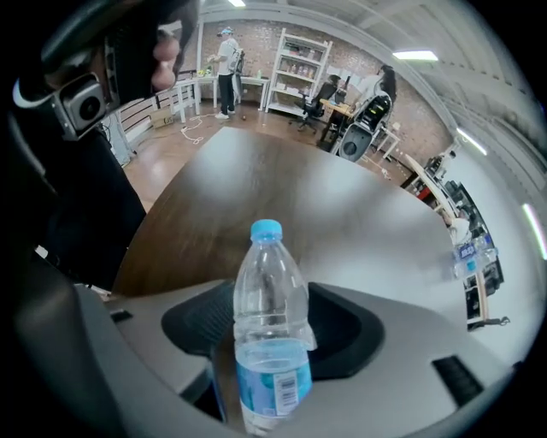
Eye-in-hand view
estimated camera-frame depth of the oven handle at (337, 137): not in frame
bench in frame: true
